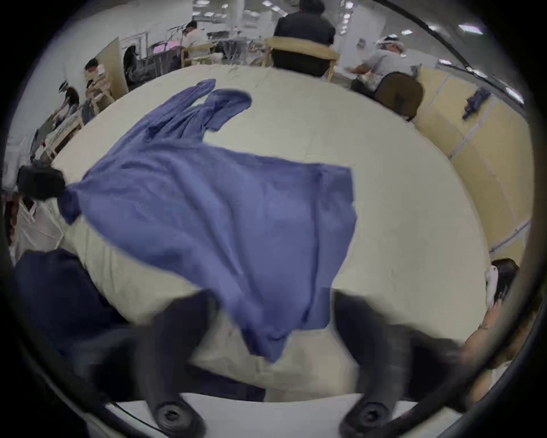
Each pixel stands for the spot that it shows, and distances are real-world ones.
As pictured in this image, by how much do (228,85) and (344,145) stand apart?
0.44m

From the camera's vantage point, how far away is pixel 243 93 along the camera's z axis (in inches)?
12.51

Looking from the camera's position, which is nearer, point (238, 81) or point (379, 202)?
point (379, 202)

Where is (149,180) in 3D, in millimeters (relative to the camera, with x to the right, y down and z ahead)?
(-184, -58, 189)

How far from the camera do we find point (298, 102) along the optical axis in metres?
0.39

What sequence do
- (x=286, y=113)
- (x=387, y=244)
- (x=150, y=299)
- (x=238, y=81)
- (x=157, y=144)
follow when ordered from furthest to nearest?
(x=238, y=81), (x=286, y=113), (x=157, y=144), (x=387, y=244), (x=150, y=299)

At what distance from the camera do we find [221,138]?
25.3 centimetres

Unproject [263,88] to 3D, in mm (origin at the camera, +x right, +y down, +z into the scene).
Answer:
(-32, -430, 420)

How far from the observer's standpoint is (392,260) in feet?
0.60

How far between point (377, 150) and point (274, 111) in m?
0.27

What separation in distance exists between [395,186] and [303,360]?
33.2 cm

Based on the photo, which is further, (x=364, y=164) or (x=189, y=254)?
(x=364, y=164)

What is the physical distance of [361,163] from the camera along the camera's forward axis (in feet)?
0.90

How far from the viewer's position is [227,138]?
254 millimetres

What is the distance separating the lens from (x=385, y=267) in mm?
176

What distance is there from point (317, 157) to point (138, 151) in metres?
0.34

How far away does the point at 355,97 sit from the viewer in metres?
0.59

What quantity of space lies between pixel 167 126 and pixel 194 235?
0.28 m

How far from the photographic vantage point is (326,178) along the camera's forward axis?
224 mm

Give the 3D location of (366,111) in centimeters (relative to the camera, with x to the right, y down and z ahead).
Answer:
(37.2, -42.9, 48.3)

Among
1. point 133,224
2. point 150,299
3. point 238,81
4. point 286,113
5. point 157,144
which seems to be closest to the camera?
point 150,299

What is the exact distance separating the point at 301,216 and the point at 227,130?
0.22 metres

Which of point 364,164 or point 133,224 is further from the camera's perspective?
point 364,164
